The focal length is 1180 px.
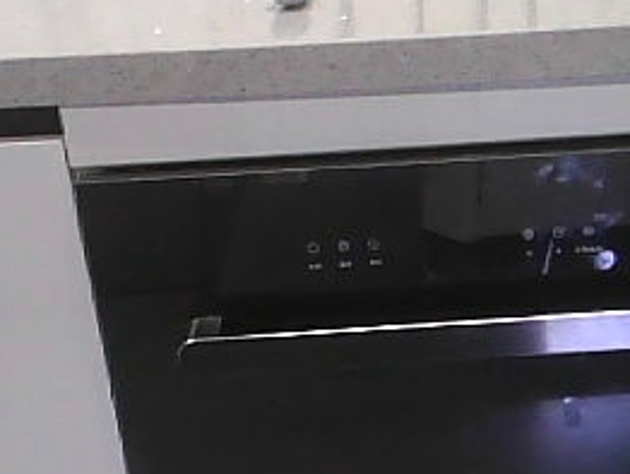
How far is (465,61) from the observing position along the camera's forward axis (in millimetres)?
904

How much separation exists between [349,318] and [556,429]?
21.1 cm

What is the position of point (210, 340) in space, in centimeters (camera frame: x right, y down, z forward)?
(-8.3, 8.3, 96.2)

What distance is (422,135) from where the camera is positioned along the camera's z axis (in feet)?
3.058

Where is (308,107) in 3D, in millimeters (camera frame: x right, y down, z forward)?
(-4, -100, 929)

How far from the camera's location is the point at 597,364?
0.988 metres

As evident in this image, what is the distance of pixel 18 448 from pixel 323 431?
0.857ft

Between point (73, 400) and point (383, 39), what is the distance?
0.404 meters

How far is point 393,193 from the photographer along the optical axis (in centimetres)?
94.2

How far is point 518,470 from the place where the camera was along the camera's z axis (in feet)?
3.374

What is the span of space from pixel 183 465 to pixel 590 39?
1.623ft

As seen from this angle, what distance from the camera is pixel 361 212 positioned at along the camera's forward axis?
0.950 m

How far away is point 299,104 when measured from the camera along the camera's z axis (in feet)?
3.047

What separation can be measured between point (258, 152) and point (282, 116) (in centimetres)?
3.5

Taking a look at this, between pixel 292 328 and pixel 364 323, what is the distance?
0.058 m

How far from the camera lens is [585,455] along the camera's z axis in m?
1.021

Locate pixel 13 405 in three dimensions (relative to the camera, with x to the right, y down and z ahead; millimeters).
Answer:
(-252, 143, 1035)

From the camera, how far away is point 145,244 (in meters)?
0.969
